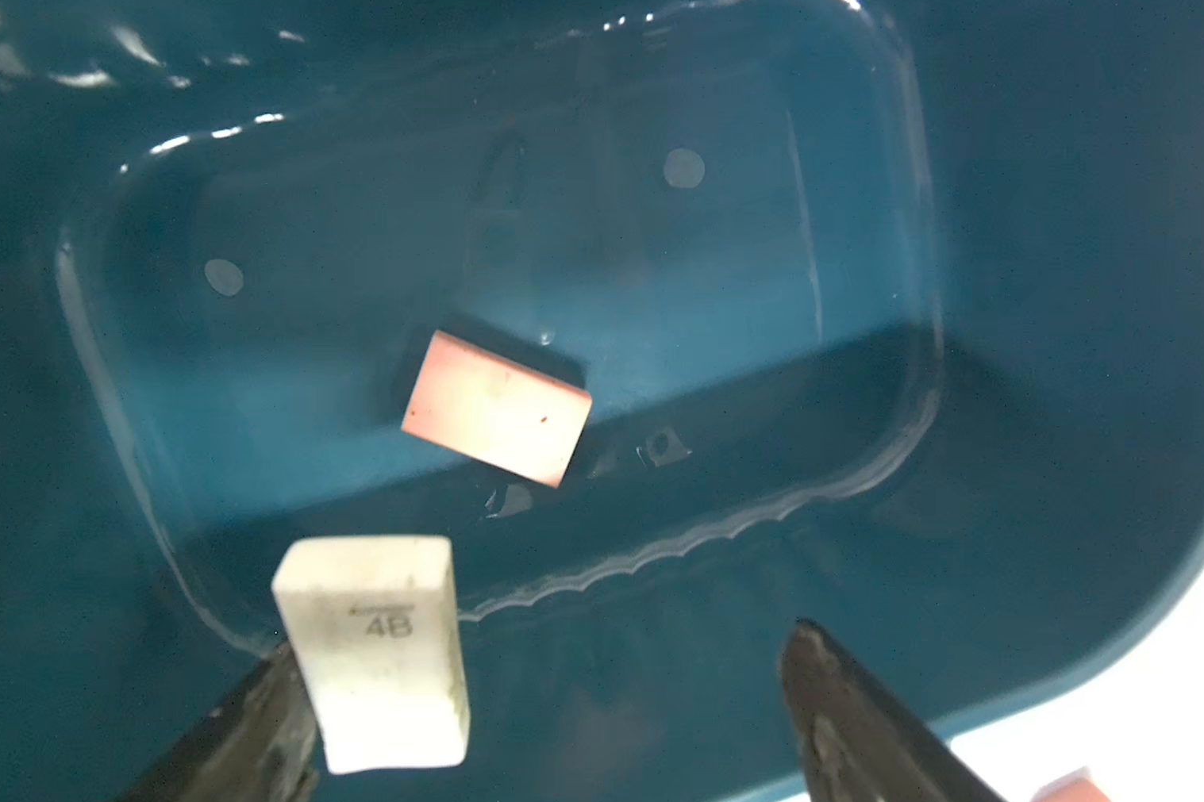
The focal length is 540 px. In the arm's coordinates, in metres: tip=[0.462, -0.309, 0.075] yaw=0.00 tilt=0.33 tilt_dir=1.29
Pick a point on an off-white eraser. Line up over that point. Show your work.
Off-white eraser: pixel (362, 591)
Going straight down, the gripper lands at: (538, 507)
Offset right in the image ≈ -0.028 m
Offset up in the image ≈ 0.025 m, after correcting for the viewing angle (in raw pixels, the point is below the landing spot)
Image right, in the arm's axes = (cos(yaw), sin(yaw)) = (cos(0.00), sin(0.00)) = (1.000, 0.000)
Image up, in the arm's axes = (-sin(yaw), cos(yaw)) = (0.000, 1.000)
Move = offset right * image right + offset up * image up = -0.028 * (1.000, 0.000) + 0.025 * (0.000, 1.000) = (-0.028, 0.025) m
Target = tip + move = (0.462, -0.309) + (-0.028, 0.025) = (0.434, -0.284) m
Length of the move = sqrt((-0.028)^2 + 0.025^2) = 0.038 m
Lined up already (within 0.02 m)? 0.038 >= 0.02, so no
